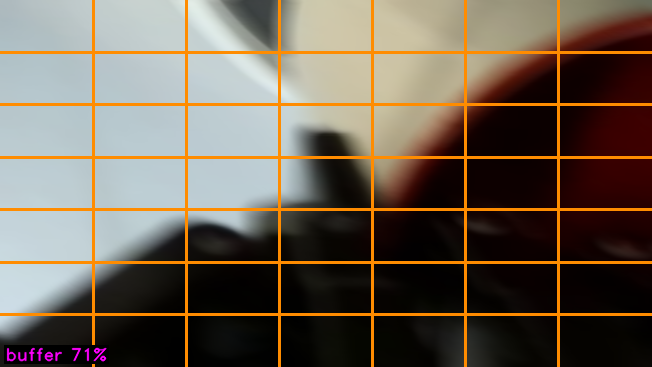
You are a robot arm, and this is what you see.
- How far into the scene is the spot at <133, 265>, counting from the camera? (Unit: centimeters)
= 11.4
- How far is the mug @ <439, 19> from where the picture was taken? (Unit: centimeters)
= 15.6
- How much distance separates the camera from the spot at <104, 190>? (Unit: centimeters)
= 44.4
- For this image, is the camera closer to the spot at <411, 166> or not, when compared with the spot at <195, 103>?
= Yep.
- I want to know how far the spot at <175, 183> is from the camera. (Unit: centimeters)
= 46.0
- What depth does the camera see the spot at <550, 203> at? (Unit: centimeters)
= 21.0
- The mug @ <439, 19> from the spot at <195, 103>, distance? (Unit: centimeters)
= 28.7
